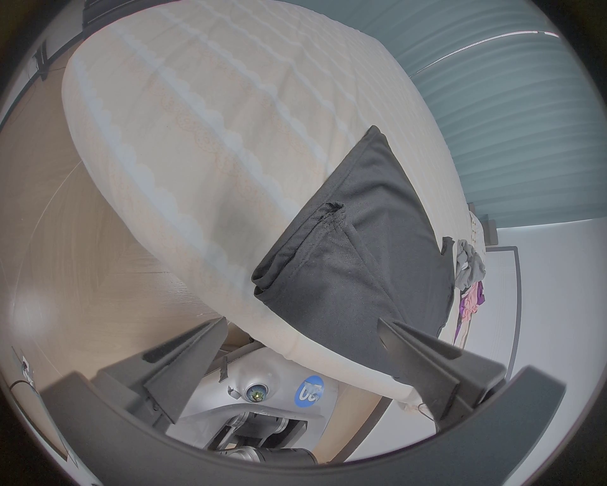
Give me the depth of the surface at (202, 153).
=> Somewhere near 11.2 centimeters.
Depth-wise, which is further back, the surface at (278, 124) or the surface at (365, 175)?
=> I think the surface at (365, 175).
Tell me the distance from the camera to the surface at (252, 193).
=> It's 13.4 centimeters away.
From where this photo was taken, how far away is the surface at (387, 328)?
=> Roughly 7.9 centimeters.
I'm trying to figure out if the surface at (154, 212) or the surface at (316, 283) is closer to the camera. Which?
=> Going with the surface at (154, 212).
What is the true 3D distance from the surface at (252, 193) to the surface at (202, 153)?
=> roughly 5.5 centimeters
